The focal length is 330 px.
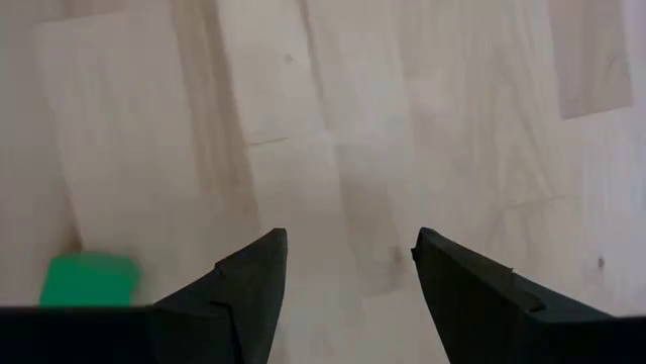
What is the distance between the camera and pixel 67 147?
6.53 inches

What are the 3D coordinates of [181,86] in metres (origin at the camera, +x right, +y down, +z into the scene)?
(-0.075, -0.051, 0.170)

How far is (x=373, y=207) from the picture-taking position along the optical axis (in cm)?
18.4

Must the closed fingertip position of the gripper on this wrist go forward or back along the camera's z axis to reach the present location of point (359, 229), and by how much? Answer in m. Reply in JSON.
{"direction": "forward", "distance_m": 0.074}

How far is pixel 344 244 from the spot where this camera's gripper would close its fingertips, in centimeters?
7.5

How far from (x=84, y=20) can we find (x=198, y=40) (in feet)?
0.185

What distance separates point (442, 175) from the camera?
187 mm

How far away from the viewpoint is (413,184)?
186mm

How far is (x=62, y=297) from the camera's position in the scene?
148mm

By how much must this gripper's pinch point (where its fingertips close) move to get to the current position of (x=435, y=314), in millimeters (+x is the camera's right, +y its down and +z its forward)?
(21, 18, -17)

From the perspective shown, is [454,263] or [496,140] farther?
[496,140]

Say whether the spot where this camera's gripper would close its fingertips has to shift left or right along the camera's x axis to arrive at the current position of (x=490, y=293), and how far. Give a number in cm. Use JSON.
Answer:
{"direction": "right", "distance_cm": 2.4}

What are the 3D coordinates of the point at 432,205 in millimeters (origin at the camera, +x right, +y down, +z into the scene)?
(62, 13, 187)

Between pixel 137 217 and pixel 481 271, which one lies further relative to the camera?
pixel 137 217

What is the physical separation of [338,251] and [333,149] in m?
0.057

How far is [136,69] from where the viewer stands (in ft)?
0.550

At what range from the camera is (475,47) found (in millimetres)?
186

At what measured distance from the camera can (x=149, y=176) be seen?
171 millimetres

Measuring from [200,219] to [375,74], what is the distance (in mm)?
124

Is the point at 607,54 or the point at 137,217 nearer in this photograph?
the point at 137,217

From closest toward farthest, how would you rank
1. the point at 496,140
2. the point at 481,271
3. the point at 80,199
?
the point at 481,271, the point at 80,199, the point at 496,140

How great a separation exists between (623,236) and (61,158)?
1.067 feet

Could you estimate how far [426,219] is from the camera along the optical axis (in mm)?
187

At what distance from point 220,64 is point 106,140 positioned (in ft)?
0.232

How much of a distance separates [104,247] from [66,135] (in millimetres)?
60

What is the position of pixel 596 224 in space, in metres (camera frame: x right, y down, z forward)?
(0.167, 0.025, 0.199)

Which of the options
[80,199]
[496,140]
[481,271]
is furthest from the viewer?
[496,140]
